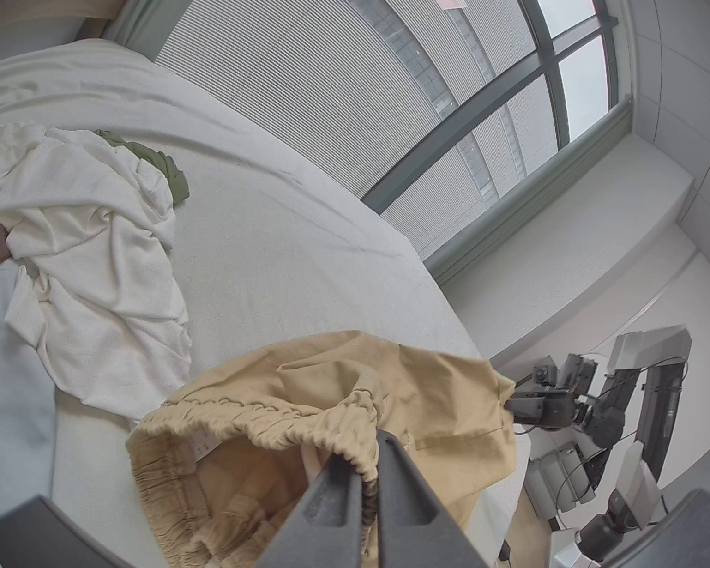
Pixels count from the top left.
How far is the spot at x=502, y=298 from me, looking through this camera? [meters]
approximately 1.767 m

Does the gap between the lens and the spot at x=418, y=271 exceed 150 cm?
no

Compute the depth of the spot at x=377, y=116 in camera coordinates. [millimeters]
approximately 1111 mm

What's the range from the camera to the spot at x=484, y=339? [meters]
approximately 1.774 m

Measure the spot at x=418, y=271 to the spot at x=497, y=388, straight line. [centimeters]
approximately 89.6 cm

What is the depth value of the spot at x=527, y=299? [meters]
approximately 1.644 m

